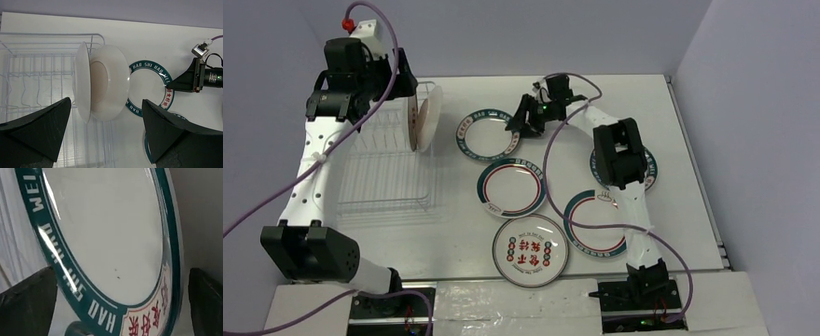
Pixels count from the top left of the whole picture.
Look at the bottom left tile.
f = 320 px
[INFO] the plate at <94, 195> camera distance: 210 mm
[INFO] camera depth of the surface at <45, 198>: 267 mm
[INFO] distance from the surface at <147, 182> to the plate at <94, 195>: 64 mm
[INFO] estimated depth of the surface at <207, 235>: 133 mm
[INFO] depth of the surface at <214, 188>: 121 mm
